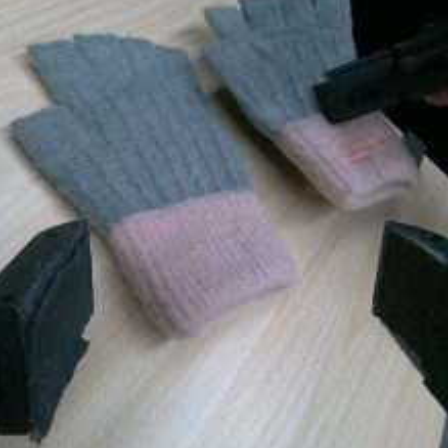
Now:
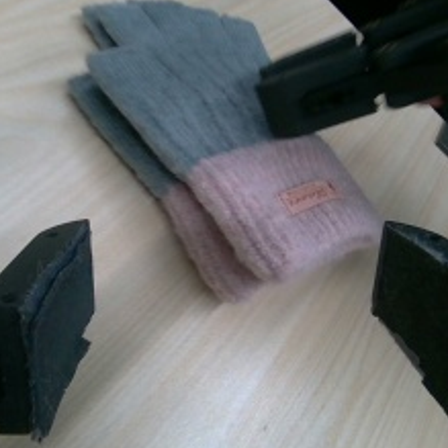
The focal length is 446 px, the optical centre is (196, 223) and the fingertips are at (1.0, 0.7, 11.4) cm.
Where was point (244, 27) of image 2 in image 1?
[176, 56]
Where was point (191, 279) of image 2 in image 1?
[140, 315]
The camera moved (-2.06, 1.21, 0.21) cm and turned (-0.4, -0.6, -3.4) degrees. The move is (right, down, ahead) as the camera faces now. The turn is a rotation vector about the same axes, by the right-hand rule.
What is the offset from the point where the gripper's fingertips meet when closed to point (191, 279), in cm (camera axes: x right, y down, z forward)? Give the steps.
Match in image 1: (140, 315)
Lens distortion: small
Without the rotation = (140, 315) rotated by (0.4, 0.6, 3.4) degrees = (140, 308)
Disparity in x = 140 - 191 = -51 px
Pixels from centre = 140 - 196 = -56 px
Depth = (focal length * move right - pixels from centre * move ahead) / disparity = (446 * (-2.06) - (-56) * 0.21) / (-51) = (-918.76 - (-11.76)) / (-51) = -907 / (-51) = 17.8 cm
Right of the camera = (x - centre x) * depth / focal length = (191 - 196) * 17.8 / 446 = -0.2 cm
Down from the camera = (y - centre y) * depth / focal length = (279 - 223) * 17.8 / 446 = 2.2 cm
From the fingertips = (right, down, depth) - fingertips = (-0.2, 2.2, 17.8) - (1.0, 0.7, 11.4) = (-1.2, 1.5, 6.4) cm
Between the fingers? no
